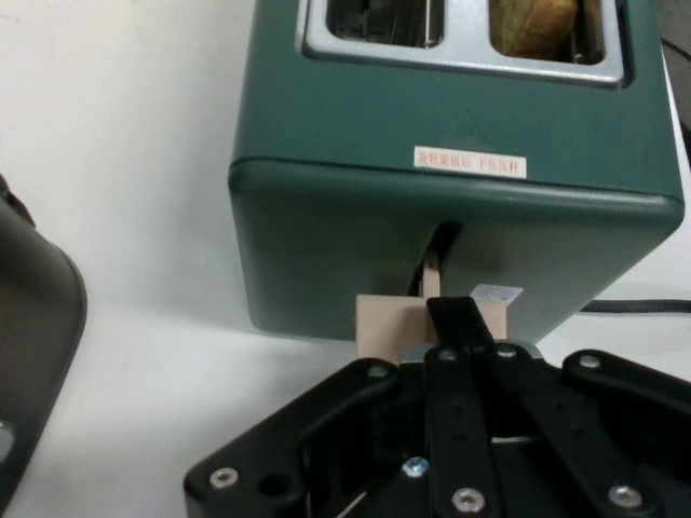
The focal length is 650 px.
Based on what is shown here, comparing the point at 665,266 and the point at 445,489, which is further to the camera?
the point at 665,266

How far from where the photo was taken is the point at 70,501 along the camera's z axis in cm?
29.8

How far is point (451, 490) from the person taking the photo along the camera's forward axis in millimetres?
98

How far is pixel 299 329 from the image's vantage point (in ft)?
1.050

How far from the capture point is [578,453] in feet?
0.345

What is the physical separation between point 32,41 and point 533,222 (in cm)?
33.6

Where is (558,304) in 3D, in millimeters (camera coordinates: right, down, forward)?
(81, 18, 250)

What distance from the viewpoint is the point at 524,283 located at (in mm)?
231

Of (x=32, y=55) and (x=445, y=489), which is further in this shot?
(x=32, y=55)

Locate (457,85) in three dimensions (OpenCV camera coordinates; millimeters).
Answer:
(32, -50, 191)

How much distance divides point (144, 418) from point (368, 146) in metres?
0.199

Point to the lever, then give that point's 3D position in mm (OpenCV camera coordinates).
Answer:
(389, 325), at (14, 22, 209)

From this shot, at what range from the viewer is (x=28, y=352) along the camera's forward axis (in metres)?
0.276

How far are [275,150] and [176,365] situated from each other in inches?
7.00

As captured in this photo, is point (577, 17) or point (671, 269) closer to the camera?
point (577, 17)

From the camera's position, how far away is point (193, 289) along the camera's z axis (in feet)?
1.117

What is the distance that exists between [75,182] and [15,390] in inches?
5.05

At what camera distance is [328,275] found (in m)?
0.241
